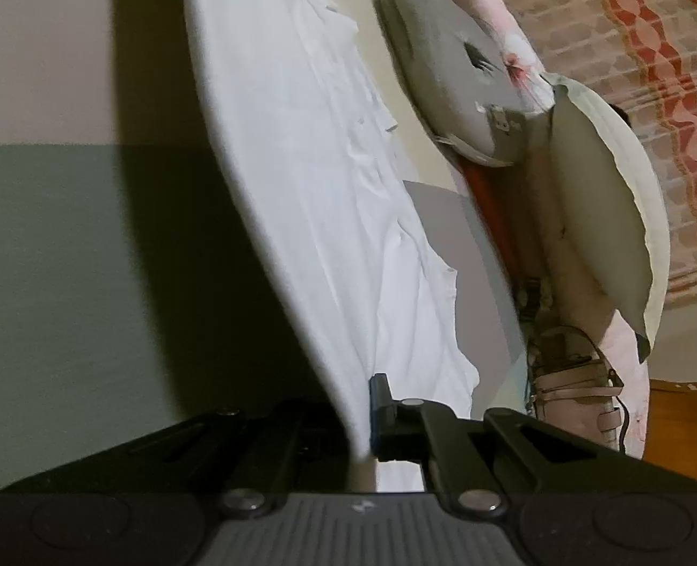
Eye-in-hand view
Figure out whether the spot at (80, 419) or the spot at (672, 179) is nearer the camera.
the spot at (80, 419)
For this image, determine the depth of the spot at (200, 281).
approximately 15.2 centimetres
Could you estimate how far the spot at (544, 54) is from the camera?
approximately 190.4 centimetres
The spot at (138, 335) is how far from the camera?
approximately 12.3 centimetres
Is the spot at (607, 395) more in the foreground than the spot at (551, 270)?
yes
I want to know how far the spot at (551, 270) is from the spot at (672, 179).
approximately 188.0 centimetres
